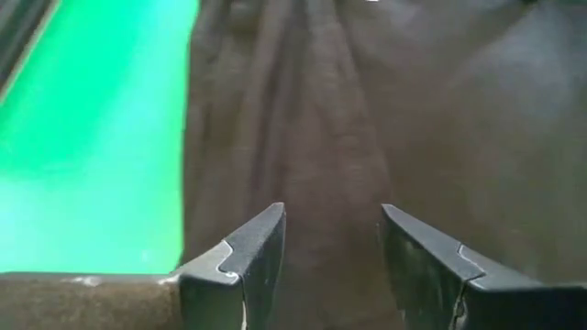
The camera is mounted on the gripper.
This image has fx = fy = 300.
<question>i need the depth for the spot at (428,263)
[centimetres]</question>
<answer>6.9 centimetres</answer>
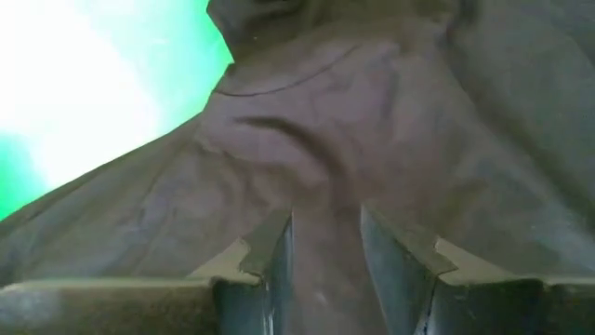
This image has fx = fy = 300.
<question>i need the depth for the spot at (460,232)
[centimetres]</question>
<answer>17.1 centimetres</answer>
